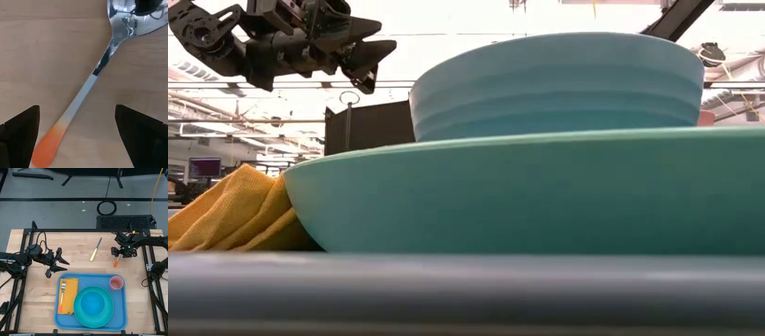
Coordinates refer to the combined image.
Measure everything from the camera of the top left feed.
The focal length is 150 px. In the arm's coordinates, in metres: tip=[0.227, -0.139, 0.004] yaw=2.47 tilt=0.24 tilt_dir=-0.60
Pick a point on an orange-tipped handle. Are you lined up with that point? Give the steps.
Orange-tipped handle: at (96, 76)
Spot straight below the gripper: (79, 102)
Offset right in the picture: about 0.011 m
Offset up in the picture: about 0.023 m
Picture right, in the arm's axes = (cos(yaw), sin(yaw)) = (cos(2.47), sin(2.47)) = (-0.783, 0.622)
Picture up, in the arm's axes = (-sin(yaw), cos(yaw)) = (-0.622, -0.783)
Move = offset right * picture right + offset up * picture up = 0.011 * (-0.783, 0.622) + 0.023 * (-0.622, -0.783) = (-0.023, -0.011) m
Target = tip + move = (0.227, -0.139) + (-0.023, -0.011) = (0.204, -0.150) m
Length of the move = sqrt((-0.023)^2 + (-0.011)^2) = 0.025 m
Lined up (within 0.02 m)? 0.025 >= 0.02, so no
